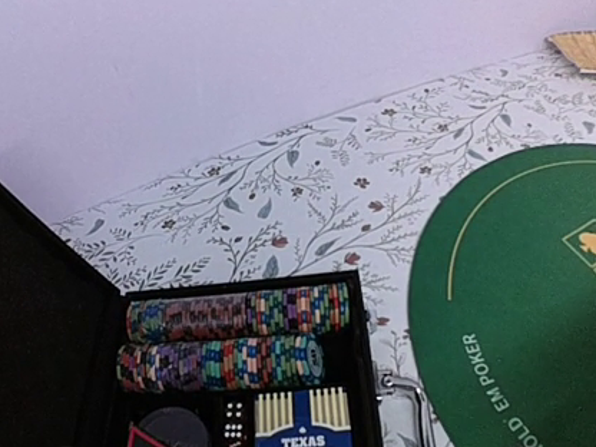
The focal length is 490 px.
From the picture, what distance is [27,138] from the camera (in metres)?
0.47

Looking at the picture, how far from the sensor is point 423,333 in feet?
1.26

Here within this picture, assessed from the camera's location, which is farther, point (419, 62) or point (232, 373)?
point (419, 62)

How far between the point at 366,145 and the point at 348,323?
269mm

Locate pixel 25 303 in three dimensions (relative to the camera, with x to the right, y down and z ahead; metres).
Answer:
(-0.198, 0.057, 0.314)

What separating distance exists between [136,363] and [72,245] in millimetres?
226

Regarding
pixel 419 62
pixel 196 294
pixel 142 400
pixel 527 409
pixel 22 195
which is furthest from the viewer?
pixel 419 62

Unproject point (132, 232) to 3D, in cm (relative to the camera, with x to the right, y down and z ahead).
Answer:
(-17.9, 1.0, 51.0)

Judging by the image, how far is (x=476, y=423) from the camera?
1.055 ft

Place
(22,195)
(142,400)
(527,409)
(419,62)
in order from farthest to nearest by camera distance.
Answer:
(419,62)
(22,195)
(142,400)
(527,409)

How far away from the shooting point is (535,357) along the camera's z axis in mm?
350

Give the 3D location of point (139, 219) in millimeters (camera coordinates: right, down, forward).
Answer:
(-176, -4, 525)

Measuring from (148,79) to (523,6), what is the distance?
561 mm

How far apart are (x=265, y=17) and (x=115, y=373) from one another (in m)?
0.39

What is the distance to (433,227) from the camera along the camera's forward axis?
465 millimetres

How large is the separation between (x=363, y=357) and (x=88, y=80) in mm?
381

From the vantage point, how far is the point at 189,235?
1.631ft

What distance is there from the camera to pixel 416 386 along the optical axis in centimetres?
34.8

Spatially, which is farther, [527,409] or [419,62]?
[419,62]

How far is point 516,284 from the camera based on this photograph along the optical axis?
1.326ft

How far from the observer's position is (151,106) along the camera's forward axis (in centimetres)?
51.5

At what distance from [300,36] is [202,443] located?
0.44 m

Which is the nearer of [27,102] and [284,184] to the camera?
[27,102]
